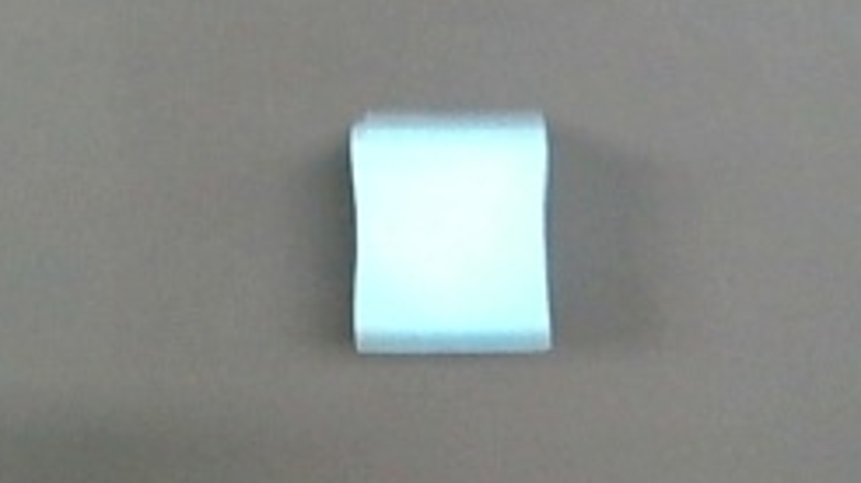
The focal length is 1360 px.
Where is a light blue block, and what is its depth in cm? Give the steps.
Position in the image: (449, 183)
Endpoints: (449, 115), (453, 350)
Apparent size = √((453 - 449)² + (350 - 115)²) = 235 px
Actual size ≈ 7.5 cm
Depth = focal length × actual size / apparent size = 1360 × 7.5 / 235 = 43.4 cm
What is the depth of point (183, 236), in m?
0.463
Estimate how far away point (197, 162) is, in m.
0.459
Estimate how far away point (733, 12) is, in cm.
44.6
